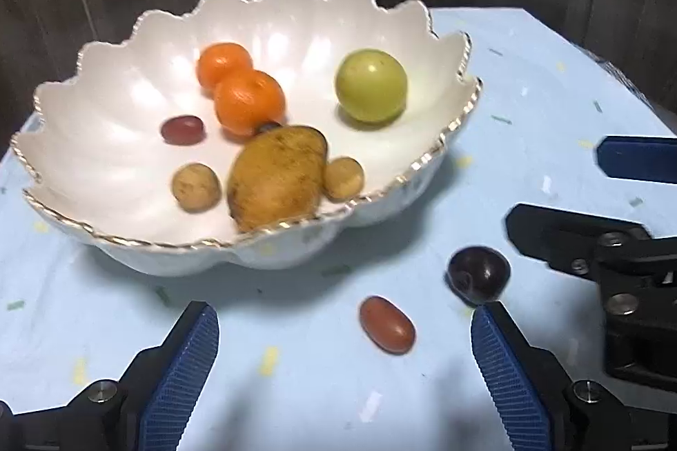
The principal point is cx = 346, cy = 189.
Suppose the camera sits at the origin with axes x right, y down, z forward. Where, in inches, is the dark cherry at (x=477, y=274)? [2.3, 1.4, 7.1]
